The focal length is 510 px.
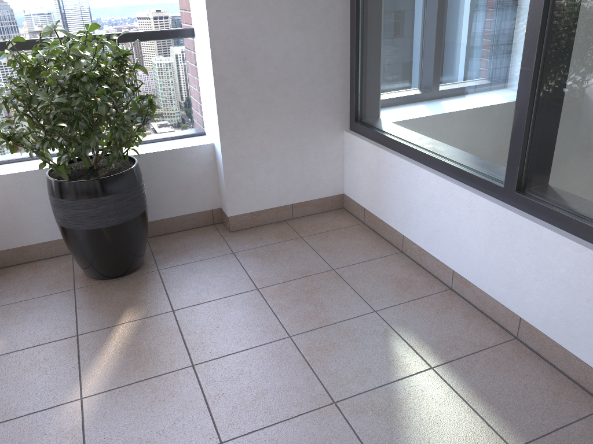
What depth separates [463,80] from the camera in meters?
2.10

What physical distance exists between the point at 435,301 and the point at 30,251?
2.09m

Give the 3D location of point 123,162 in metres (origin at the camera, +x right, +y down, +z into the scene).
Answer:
(-0.86, -0.29, 2.54)

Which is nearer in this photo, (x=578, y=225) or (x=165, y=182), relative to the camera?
(x=578, y=225)

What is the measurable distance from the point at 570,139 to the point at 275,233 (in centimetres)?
166

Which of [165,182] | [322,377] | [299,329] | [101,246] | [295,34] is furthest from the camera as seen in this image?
[165,182]

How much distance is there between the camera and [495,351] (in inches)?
77.2

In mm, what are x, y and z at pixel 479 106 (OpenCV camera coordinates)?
(730, -461, 2051)

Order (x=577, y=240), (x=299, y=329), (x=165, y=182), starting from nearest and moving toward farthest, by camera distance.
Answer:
(x=577, y=240), (x=299, y=329), (x=165, y=182)

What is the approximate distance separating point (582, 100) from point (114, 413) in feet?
6.06

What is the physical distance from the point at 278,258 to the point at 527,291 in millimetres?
1229

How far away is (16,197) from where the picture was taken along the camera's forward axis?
2.60m

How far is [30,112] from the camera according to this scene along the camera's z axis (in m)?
2.14

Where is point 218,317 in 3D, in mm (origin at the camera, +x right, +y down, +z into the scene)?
(-341, 414, 2233)

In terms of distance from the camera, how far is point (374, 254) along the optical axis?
268 centimetres

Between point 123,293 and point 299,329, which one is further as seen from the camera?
point 123,293

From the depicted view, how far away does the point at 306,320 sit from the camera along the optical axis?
218cm

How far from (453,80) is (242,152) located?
1190 millimetres

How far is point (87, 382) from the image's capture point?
1893mm

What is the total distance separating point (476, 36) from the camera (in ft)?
6.52

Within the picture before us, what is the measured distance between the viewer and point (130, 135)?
2499mm

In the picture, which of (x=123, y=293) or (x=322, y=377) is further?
(x=123, y=293)

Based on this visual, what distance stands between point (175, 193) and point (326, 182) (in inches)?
35.3
